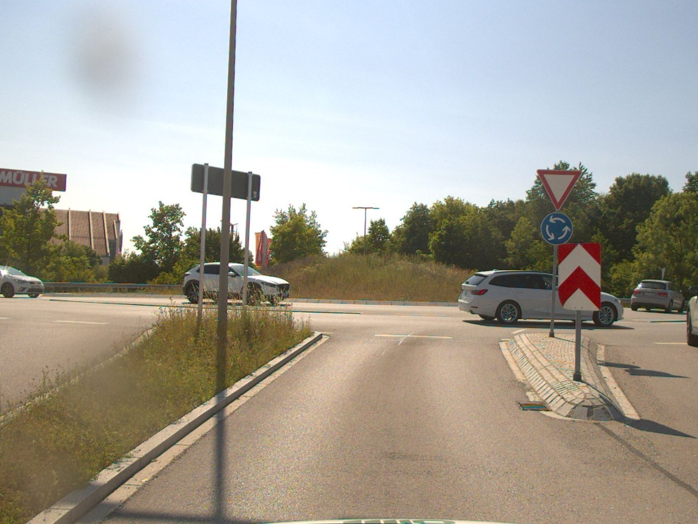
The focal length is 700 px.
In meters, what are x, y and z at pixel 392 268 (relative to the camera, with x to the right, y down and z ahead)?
(2.34, 0.33, 37.50)

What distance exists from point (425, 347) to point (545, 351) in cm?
247

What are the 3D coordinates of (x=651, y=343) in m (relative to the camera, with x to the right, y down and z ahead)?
(6.28, 1.61, 14.51)

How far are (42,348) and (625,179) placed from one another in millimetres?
75813

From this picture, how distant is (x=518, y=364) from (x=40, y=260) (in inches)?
2205

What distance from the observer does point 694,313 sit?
47.6ft

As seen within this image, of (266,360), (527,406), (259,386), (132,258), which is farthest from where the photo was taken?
(132,258)

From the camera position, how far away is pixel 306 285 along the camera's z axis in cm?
3794

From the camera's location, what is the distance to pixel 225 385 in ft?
25.7

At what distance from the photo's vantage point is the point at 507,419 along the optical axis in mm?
6952

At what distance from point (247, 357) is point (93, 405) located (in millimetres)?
3446

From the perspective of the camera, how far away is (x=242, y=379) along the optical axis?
28.6 feet

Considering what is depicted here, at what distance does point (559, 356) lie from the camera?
10280mm

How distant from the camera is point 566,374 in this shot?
8503 mm

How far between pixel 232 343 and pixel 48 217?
56694mm

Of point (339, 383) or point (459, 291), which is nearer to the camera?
point (339, 383)

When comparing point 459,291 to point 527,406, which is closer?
point 527,406

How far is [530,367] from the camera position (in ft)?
33.2

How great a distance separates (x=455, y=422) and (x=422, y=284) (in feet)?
95.0

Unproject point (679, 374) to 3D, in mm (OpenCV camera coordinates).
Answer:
(4760, 1542, 10067)

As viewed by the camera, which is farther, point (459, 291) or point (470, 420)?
point (459, 291)

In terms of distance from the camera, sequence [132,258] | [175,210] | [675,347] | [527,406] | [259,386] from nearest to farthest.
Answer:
[527,406], [259,386], [675,347], [132,258], [175,210]

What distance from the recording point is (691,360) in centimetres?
1170
